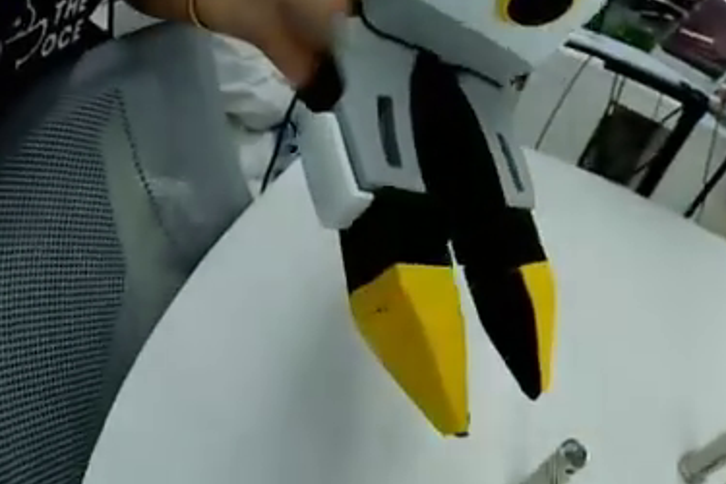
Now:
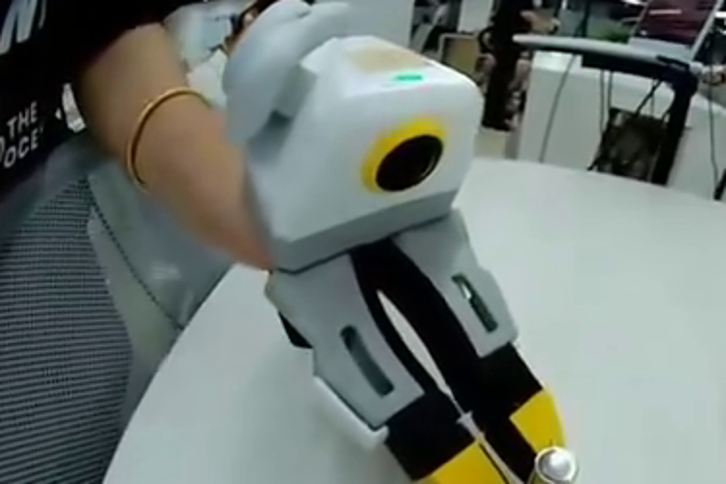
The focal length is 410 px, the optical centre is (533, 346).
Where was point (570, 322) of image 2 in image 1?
[561, 321]
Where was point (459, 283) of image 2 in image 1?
moved
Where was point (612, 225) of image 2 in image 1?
[605, 233]
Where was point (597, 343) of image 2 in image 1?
[582, 345]
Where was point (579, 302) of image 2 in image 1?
[570, 304]
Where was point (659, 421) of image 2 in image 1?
[625, 421]
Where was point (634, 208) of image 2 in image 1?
[625, 219]
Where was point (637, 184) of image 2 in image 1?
[631, 195]
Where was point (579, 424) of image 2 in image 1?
[562, 414]
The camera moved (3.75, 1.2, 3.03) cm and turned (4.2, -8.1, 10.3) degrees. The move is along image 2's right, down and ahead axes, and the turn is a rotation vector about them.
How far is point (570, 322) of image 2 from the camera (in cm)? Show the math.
Same point in image 1: (561, 321)
Lens distortion: small
Without the rotation = (561, 321) rotated by (-4.2, 8.1, -10.3) degrees = (617, 341)
Parallax in x = 617 - 570 = 47 px
Pixels from centre = 617 - 533 = 84 px
Depth = (focal length * move right - pixels from centre * move ahead) / parallax = (410 * 3.75 - 84 * 3.03) / 47 = (1537.5 - 254.52) / 47 = 1282.98 / 47 = 27.3 cm
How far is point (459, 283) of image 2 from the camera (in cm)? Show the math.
Same point in image 1: it moved, so can't triangulate
Depth by eye ~ 15.5 cm
